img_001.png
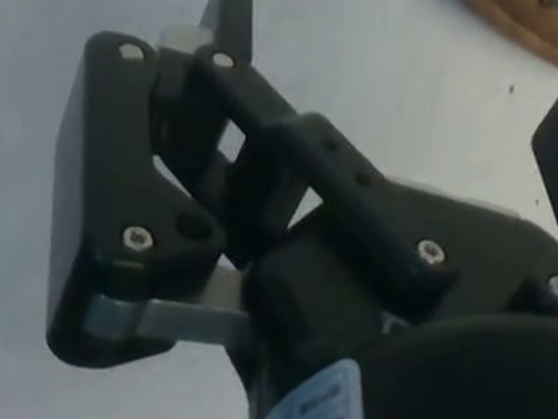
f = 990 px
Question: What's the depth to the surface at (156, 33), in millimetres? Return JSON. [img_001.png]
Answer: {"estimate_mm": 358}

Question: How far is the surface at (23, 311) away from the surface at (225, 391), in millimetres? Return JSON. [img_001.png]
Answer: {"estimate_mm": 104}

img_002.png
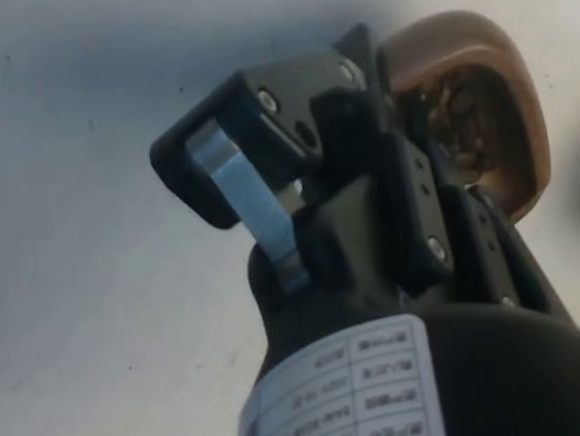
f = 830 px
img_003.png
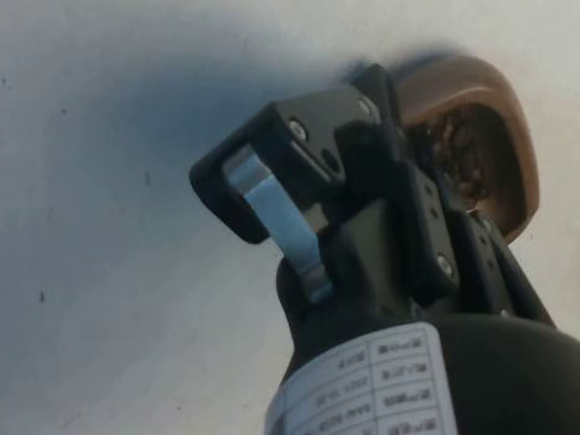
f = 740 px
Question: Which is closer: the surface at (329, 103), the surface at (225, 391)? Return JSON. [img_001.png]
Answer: {"estimate": "surface at (329, 103)"}

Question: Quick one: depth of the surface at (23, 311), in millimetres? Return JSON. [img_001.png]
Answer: {"estimate_mm": 443}

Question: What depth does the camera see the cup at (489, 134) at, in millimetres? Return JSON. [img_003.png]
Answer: {"estimate_mm": 266}

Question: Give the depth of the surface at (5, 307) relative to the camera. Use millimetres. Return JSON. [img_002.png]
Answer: {"estimate_mm": 354}

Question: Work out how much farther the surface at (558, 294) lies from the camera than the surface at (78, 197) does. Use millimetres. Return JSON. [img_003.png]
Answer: {"estimate_mm": 93}

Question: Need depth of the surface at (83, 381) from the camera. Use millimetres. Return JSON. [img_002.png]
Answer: {"estimate_mm": 395}

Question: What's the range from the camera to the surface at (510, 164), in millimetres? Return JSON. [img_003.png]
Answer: {"estimate_mm": 272}

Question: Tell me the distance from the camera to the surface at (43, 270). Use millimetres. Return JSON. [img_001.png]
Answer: {"estimate_mm": 428}

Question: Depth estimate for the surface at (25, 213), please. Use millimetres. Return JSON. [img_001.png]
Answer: {"estimate_mm": 409}

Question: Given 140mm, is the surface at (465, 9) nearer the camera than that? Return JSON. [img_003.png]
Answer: {"estimate": false}

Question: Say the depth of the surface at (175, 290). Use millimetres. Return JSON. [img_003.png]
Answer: {"estimate_mm": 308}

